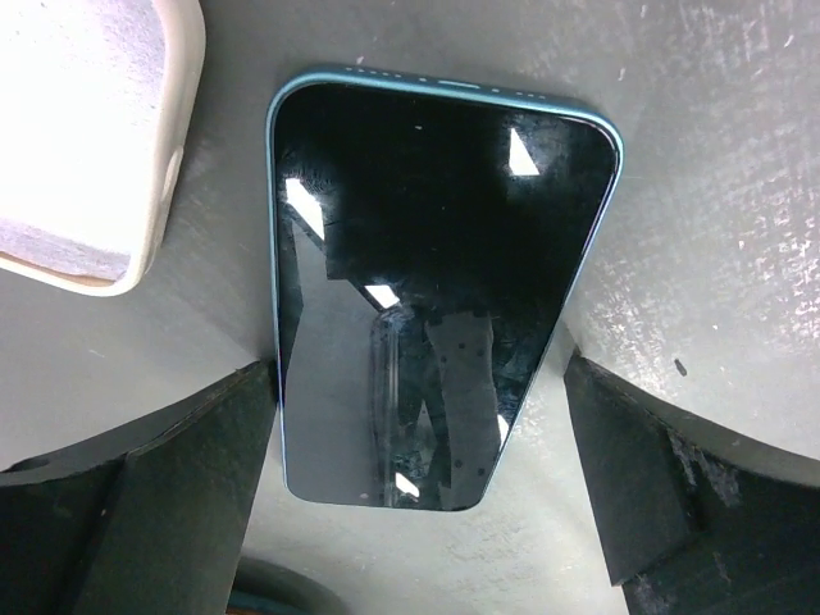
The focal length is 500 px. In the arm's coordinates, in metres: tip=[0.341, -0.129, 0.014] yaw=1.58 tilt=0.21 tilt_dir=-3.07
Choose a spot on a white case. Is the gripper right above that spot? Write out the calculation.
White case: pixel (149, 41)
Spot straight below the gripper: (419, 372)
Error right in the picture ≈ -0.045 m
Error up in the picture ≈ 0.091 m
Picture right, in the arm's axes = (cos(yaw), sin(yaw)) = (cos(1.58), sin(1.58)) = (-0.009, 1.000)
Picture up, in the arm's axes = (-sin(yaw), cos(yaw)) = (-1.000, -0.009)
Move = error right × picture right + error up × picture up = -0.045 × (-0.009, 1.000) + 0.091 × (-1.000, -0.009) = (-0.091, -0.046) m
Target = tip + move = (0.341, -0.129) + (-0.091, -0.046) = (0.250, -0.175) m
Length of the move = √((-0.091)² + (-0.046)²) = 0.102 m
Lined up (within 0.02 m)? 0.102 ≥ 0.02, so no
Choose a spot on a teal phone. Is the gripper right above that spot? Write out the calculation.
Teal phone: pixel (440, 204)
Spot straight below the gripper: (419, 372)
Error right in the picture ≈ 0.006 m
Error up in the picture ≈ 0.059 m
Picture right, in the arm's axes = (cos(yaw), sin(yaw)) = (cos(1.58), sin(1.58)) = (-0.009, 1.000)
Picture up, in the arm's axes = (-sin(yaw), cos(yaw)) = (-1.000, -0.009)
Move = error right × picture right + error up × picture up = 0.006 × (-0.009, 1.000) + 0.059 × (-1.000, -0.009) = (-0.059, 0.005) m
Target = tip + move = (0.341, -0.129) + (-0.059, 0.005) = (0.282, -0.124) m
Length of the move = √((-0.059)² + 0.005²) = 0.059 m
Lined up (within 0.02 m)? 0.059 ≥ 0.02, so no
